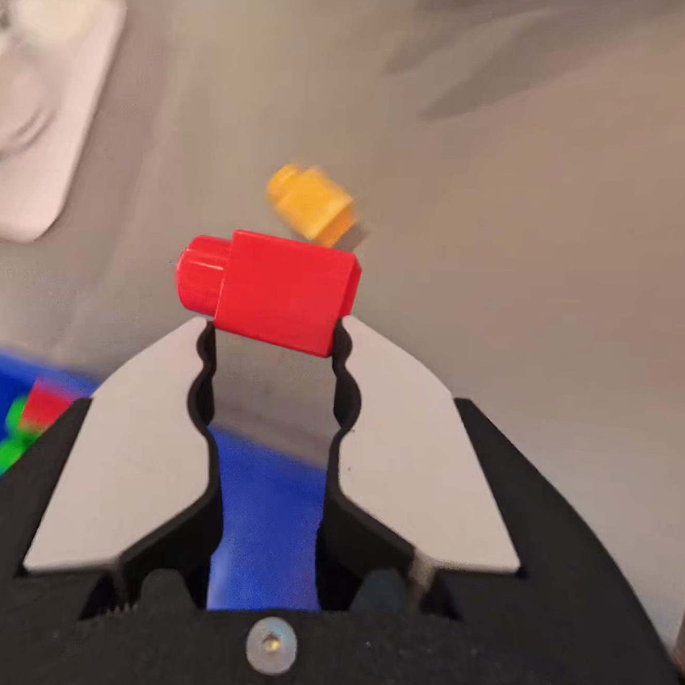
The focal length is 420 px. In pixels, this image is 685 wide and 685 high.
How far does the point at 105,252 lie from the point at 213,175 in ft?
0.366

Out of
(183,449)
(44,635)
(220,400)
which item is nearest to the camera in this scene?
(44,635)

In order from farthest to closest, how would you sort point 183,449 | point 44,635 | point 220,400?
point 220,400 → point 183,449 → point 44,635

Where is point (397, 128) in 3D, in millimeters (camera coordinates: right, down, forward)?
(34, -147, 304)

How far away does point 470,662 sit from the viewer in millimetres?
49

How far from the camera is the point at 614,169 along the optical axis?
0.280m

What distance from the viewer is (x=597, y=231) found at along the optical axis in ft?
0.907

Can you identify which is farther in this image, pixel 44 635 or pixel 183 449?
pixel 183 449

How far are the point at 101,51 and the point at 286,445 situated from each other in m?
0.380

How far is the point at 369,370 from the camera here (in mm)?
103

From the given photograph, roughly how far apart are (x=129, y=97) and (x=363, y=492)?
0.407 m

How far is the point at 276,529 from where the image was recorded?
27.9 centimetres

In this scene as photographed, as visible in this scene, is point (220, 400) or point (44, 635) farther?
point (220, 400)

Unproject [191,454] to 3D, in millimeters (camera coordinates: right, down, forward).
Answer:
(-29, 21, 75)

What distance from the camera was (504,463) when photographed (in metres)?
0.082

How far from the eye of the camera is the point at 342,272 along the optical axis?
124mm

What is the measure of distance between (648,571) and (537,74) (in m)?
0.298

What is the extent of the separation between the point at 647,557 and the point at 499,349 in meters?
0.132

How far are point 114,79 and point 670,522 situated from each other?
1.661ft

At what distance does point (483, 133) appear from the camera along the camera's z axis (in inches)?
11.60

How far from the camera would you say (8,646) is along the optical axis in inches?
1.78

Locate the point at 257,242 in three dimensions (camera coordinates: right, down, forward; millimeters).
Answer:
(-27, -30, 126)
